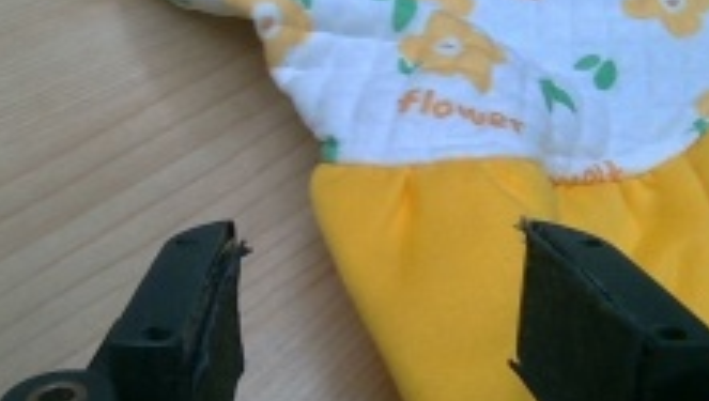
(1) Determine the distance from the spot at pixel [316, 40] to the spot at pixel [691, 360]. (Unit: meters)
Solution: In the real scene, the spot at pixel [316, 40] and the spot at pixel [691, 360] are separated by 0.144 m, point to point.
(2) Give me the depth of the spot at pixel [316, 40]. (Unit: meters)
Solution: The camera sees the spot at pixel [316, 40] at a depth of 0.194 m.
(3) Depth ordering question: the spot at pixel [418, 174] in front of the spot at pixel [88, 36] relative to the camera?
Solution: Yep
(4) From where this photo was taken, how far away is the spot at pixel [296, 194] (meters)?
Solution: From the viewpoint of this photo, the spot at pixel [296, 194] is 0.192 m away.
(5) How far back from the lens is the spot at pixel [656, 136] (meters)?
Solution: The range from the camera to the spot at pixel [656, 136] is 0.209 m.
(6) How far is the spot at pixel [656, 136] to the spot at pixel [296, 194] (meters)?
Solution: A straight line from the spot at pixel [656, 136] to the spot at pixel [296, 194] would be 0.106 m long.
